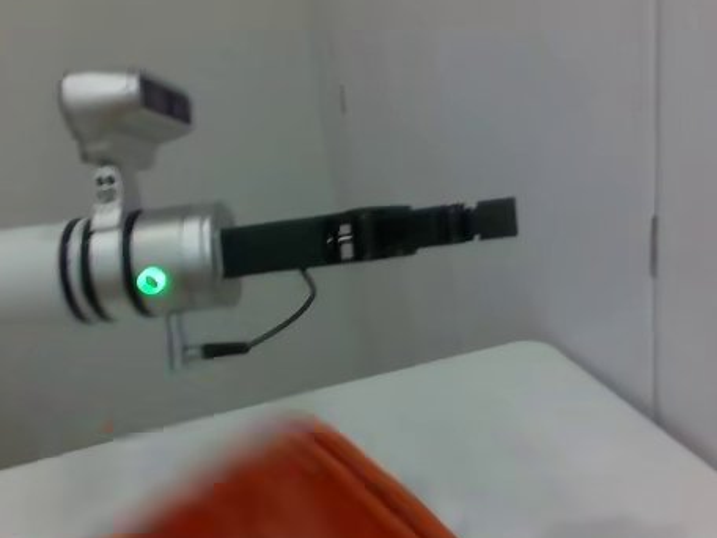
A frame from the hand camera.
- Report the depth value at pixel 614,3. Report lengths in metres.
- 0.683 m.
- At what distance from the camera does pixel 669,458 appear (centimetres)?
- 70.3 cm.
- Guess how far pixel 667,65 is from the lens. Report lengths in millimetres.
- 639 mm.
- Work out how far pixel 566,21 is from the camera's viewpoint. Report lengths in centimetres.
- 74.5 cm.
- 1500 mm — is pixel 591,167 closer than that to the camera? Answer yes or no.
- Yes.
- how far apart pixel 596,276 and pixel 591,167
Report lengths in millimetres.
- 91 mm.
